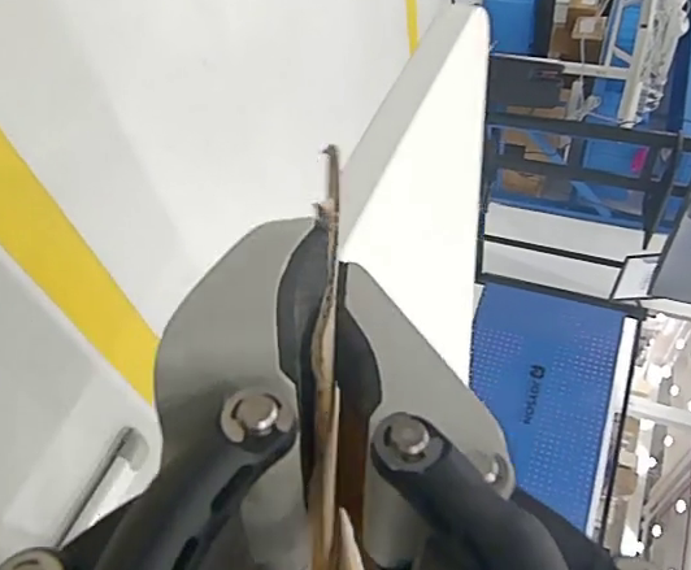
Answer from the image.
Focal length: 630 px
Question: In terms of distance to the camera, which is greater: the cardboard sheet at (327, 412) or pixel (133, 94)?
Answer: I'd go with pixel (133, 94).

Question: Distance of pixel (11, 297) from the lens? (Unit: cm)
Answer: Looks like 81.6 centimeters.

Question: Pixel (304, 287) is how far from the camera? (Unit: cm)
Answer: The camera is 12.0 centimeters from pixel (304, 287).

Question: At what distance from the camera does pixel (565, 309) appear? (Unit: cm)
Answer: It's roughly 414.1 centimeters from the lens.

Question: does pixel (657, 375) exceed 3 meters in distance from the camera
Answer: Yes

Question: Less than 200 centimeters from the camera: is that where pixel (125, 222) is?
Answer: Yes

